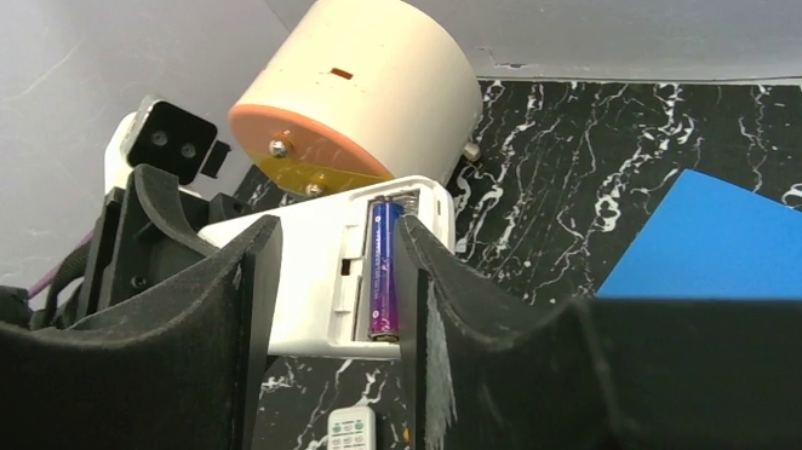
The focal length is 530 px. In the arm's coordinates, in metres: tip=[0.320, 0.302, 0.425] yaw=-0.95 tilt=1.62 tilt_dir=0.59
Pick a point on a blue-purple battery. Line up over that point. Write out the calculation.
Blue-purple battery: pixel (381, 241)
Spot straight below the gripper: (365, 258)
Gap right in the picture ≈ 0.006 m
Gap up in the picture ≈ 0.003 m
Picture right, in the arm's axes = (cos(yaw), sin(yaw)) = (cos(-0.95), sin(-0.95)) = (0.582, -0.813)
Picture up, in the arm's axes = (-sin(yaw), cos(yaw)) = (0.813, 0.582)
Move = gap right × picture right + gap up × picture up = 0.006 × (0.582, -0.813) + 0.003 × (0.813, 0.582) = (0.006, -0.003) m
Goal = tip + move = (0.320, 0.302) + (0.006, -0.003) = (0.326, 0.299) m
Length of the move = √(0.006² + (-0.003)²) = 0.007 m
Lined up already (within 0.02 m)? 0.007 < 0.02, so yes
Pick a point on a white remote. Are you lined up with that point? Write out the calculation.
White remote: pixel (351, 420)
Spot straight below the gripper: (365, 258)
Gap right in the picture ≈ -0.213 m
Gap up in the picture ≈ 0.084 m (as if seen from straight overhead; perspective puts the point's pixel below the landing spot)
Picture right, in the arm's axes = (cos(yaw), sin(yaw)) = (cos(-0.95), sin(-0.95)) = (0.582, -0.813)
Picture up, in the arm's axes = (-sin(yaw), cos(yaw)) = (0.813, 0.582)
Move = gap right × picture right + gap up × picture up = -0.213 × (0.582, -0.813) + 0.084 × (0.813, 0.582) = (-0.056, 0.222) m
Goal = tip + move = (0.320, 0.302) + (-0.056, 0.222) = (0.264, 0.524) m
Length of the move = √((-0.056)² + 0.222²) = 0.229 m
Lined up (within 0.02 m)? 0.229 ≥ 0.02, so no
